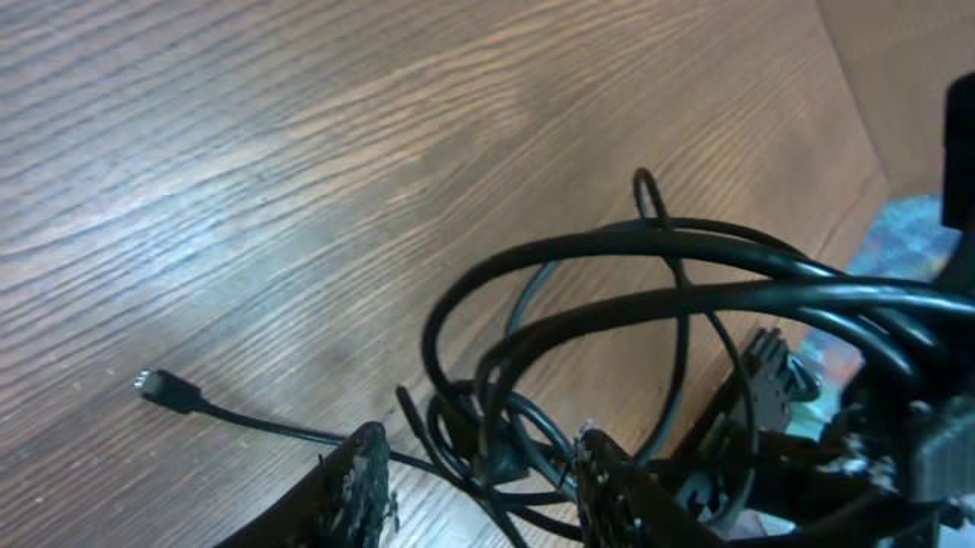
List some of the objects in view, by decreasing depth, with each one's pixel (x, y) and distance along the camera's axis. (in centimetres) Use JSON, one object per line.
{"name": "cardboard box", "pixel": [899, 60], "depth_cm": 63.1}
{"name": "black cable", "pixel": [642, 178], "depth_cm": 43.0}
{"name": "black cable", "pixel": [328, 439], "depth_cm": 27.1}

